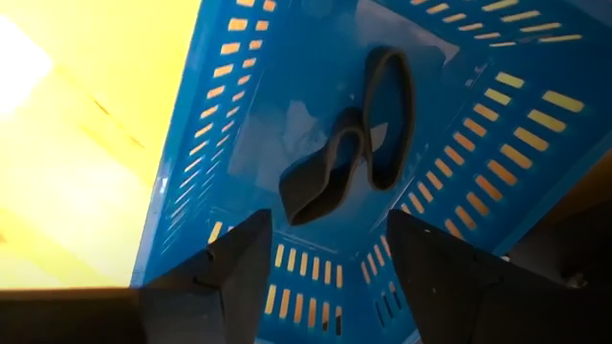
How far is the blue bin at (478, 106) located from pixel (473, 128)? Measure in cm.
1.0cm
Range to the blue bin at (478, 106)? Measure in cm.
12.9cm
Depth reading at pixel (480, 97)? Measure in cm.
12.9cm
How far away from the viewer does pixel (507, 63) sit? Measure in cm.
11.9cm
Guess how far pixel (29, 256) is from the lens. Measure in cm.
19.2cm
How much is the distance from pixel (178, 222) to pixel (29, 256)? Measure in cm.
14.2cm
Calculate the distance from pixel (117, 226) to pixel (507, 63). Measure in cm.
21.0cm
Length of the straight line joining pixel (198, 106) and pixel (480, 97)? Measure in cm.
11.2cm
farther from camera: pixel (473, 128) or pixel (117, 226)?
pixel (117, 226)
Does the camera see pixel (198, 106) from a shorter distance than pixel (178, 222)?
yes
